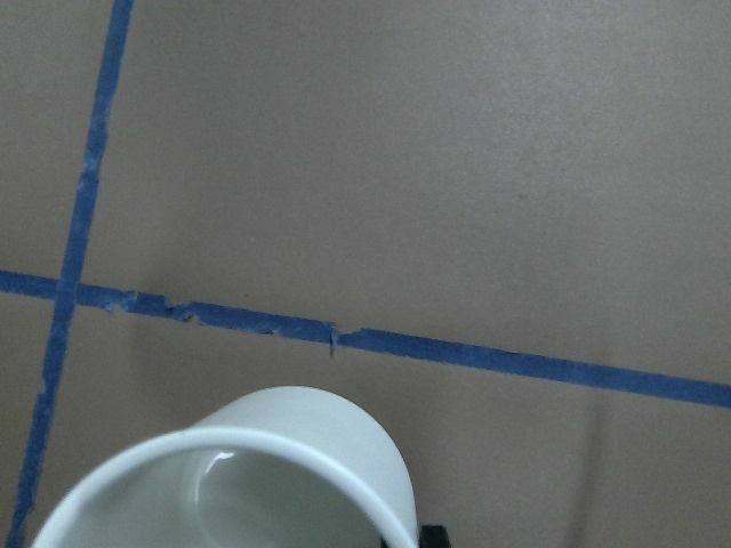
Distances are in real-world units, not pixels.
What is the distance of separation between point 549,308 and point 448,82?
0.369ft

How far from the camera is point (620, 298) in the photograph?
0.755 feet

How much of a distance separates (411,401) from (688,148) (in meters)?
0.167

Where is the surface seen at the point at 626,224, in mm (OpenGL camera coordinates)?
(115, 21, -233)

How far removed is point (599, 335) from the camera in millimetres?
229

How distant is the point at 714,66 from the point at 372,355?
0.666 feet

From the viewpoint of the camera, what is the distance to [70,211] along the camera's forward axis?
24.5 cm

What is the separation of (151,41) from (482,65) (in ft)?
0.516

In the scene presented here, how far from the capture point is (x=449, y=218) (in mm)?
237

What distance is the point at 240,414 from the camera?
0.189 m

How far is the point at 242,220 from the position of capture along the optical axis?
0.791ft

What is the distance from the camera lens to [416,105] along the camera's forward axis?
9.57 inches

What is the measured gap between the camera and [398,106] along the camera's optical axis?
244mm

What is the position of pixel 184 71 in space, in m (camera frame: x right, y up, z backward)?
(-0.086, 0.095, -0.250)

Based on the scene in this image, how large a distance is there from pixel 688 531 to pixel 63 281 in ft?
0.962

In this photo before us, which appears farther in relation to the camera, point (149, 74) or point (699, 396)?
point (149, 74)

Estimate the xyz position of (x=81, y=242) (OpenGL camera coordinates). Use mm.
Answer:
(-132, 14, -243)

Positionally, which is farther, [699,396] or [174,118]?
[174,118]

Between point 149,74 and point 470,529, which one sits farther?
point 149,74

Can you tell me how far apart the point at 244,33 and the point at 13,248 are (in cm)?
14.8

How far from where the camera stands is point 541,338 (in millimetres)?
230
